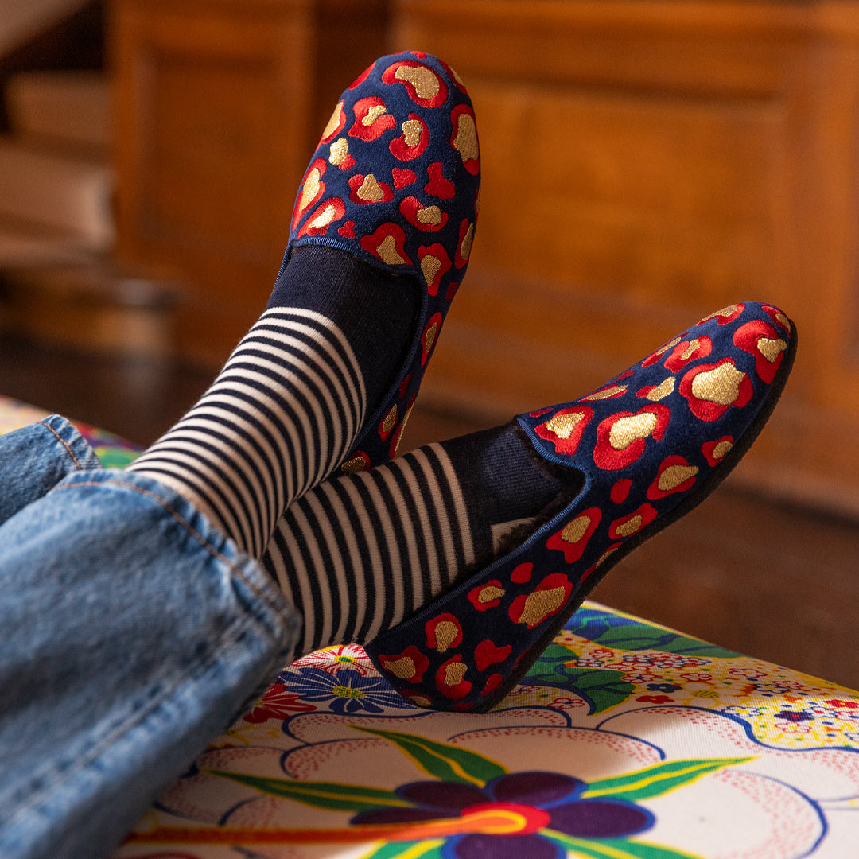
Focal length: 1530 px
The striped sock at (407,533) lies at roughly 74.5 centimetres from the camera.
